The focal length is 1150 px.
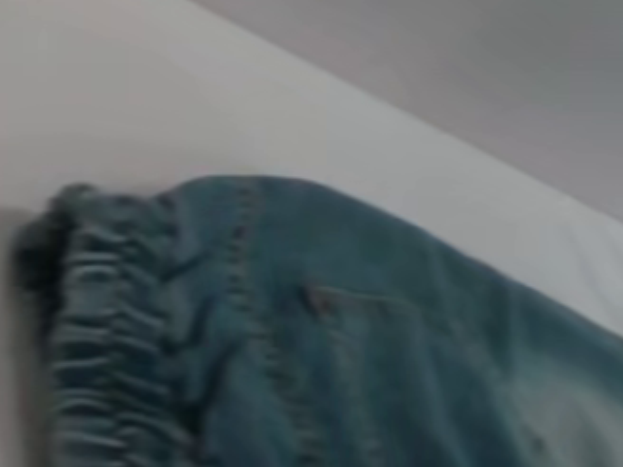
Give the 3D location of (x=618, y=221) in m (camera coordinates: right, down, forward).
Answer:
(0.207, -0.008, 0.786)

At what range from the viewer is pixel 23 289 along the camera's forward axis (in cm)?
35.0

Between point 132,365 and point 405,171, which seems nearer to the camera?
point 132,365

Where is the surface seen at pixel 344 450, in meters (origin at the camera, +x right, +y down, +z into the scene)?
(0.012, 0.076, 0.397)

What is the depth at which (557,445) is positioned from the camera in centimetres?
53.0

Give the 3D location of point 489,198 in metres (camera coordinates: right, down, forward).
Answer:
(0.100, -0.020, 0.657)

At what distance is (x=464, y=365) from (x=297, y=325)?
0.368 feet

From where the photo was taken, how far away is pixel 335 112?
22.74 inches

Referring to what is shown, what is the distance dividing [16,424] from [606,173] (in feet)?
1.63

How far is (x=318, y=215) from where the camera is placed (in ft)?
1.50

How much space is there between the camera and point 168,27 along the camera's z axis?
511 millimetres

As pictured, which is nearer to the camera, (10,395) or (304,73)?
(10,395)

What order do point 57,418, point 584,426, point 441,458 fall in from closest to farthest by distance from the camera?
1. point 57,418
2. point 441,458
3. point 584,426

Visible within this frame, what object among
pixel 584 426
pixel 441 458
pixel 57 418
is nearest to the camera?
pixel 57 418

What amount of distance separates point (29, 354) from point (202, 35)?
0.759 ft

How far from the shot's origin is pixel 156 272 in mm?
356

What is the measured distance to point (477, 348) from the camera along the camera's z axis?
0.52 m

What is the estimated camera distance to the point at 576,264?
693 millimetres

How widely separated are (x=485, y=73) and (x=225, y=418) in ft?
1.10

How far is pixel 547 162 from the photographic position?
27.85 inches

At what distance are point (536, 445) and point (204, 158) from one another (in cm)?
19.4

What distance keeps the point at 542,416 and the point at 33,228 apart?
27.9 centimetres
